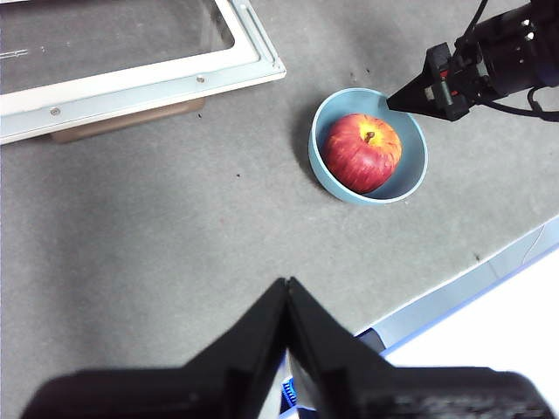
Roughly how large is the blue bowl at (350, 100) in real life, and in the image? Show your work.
Physical span ≈ 11.9 cm
Opposite edges: (308, 146), (425, 146)
Span in pixels = 425 - 308 = 117 px
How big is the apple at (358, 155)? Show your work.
Physical span ≈ 7.2 cm
Opposite edges: (344, 185), (377, 119)
Span in pixels = √((377 - 344)² + (185 - 119)²) = 74 px
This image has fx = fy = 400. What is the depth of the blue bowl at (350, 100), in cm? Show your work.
Distance from the camera = focal length · physical span / span in pixels = 400 · 11.9 / 117 = 40.7 cm
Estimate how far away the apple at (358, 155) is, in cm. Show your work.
Distance from the camera = focal length · physical span / span in pixels = 400 · 7.2 / 74 = 38.9 cm
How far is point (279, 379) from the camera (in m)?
0.108
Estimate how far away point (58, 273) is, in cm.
31.2
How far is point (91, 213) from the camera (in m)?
0.334
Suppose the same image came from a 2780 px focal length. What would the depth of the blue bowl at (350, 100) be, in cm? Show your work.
Distance from the camera = focal length · physical span / span in pixels = 2780 · 11.9 / 117 = 282.8 cm
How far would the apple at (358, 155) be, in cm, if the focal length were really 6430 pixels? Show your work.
Distance from the camera = focal length · physical span / span in pixels = 6430 · 7.2 / 74 = 625.6 cm
